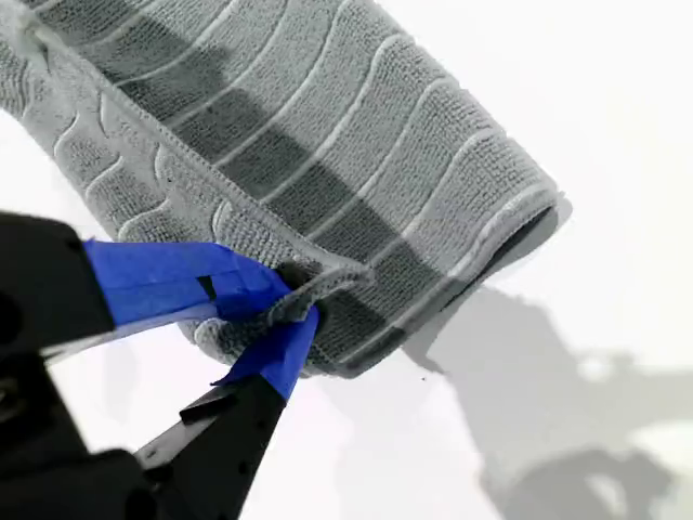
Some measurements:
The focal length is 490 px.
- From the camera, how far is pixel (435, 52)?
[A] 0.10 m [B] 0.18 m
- [B] 0.18 m
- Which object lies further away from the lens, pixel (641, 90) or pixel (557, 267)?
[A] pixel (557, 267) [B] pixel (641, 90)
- [A] pixel (557, 267)
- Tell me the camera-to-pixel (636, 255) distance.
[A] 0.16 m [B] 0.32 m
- [A] 0.16 m
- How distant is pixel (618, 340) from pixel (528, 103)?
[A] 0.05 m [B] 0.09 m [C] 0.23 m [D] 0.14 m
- [B] 0.09 m
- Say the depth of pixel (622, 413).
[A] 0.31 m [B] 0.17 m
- [B] 0.17 m
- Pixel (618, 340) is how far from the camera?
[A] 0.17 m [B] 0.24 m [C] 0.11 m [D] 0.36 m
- [A] 0.17 m
